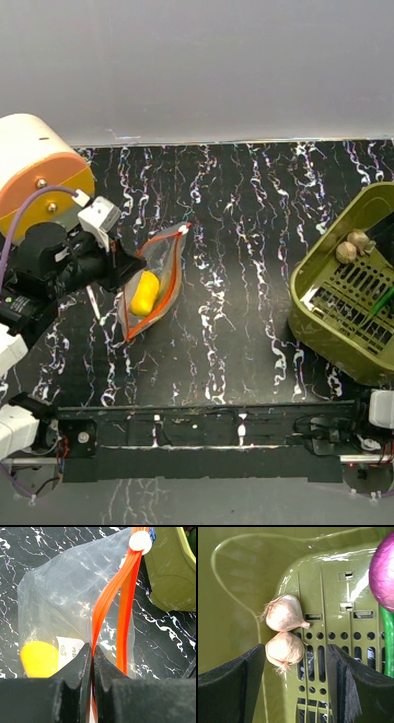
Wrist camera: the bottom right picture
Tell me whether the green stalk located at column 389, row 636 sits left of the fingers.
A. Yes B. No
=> B
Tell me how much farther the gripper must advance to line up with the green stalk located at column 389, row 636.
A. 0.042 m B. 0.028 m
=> B
